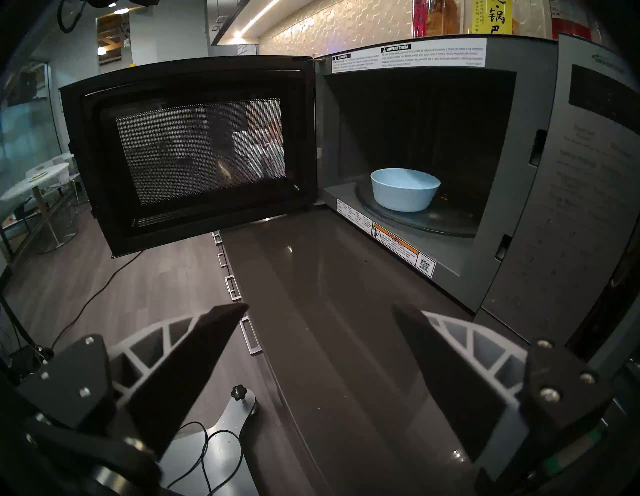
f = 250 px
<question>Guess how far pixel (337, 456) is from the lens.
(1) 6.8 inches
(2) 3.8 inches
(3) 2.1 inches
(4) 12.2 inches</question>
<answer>1</answer>
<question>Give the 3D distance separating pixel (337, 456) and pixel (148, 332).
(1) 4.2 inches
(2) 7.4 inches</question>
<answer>2</answer>
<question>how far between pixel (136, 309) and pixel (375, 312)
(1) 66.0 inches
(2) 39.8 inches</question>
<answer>1</answer>
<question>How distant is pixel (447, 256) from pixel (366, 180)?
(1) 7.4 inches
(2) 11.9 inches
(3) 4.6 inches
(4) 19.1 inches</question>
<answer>2</answer>
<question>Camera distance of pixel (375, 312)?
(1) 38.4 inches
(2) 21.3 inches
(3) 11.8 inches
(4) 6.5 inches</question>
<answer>3</answer>
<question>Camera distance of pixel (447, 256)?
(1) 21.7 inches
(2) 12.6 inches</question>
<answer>2</answer>
